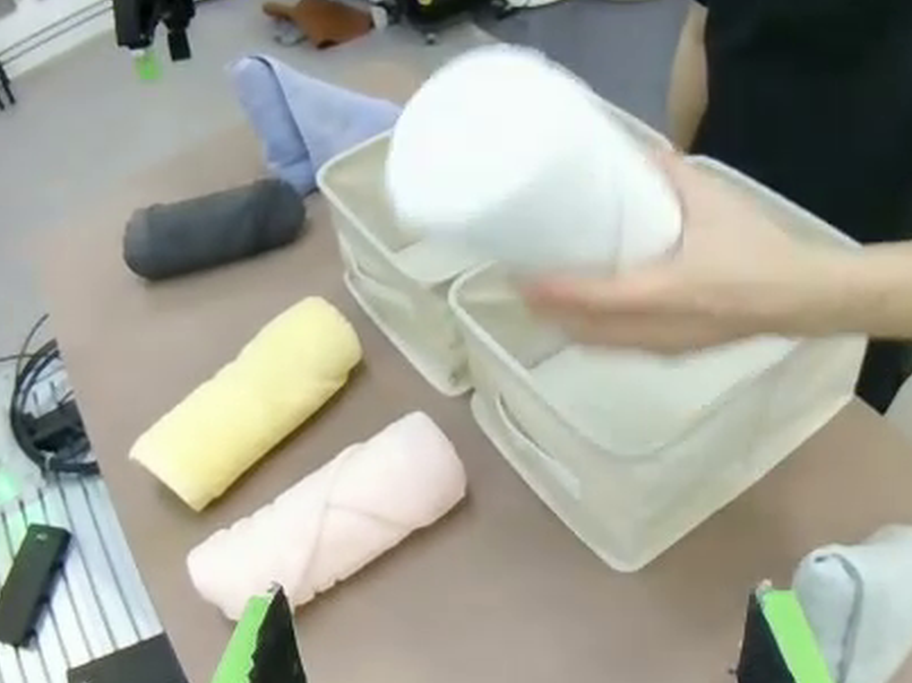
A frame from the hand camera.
Which of the image's two halves, right or left, should you print if you want the dark grey towel at (238, 222) in the print? Answer in JSON.
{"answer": "left"}

Would a gripper nudging the dark grey towel at (238, 222) straight to the image's closest side edge push it right or left? Answer in JSON.
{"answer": "left"}

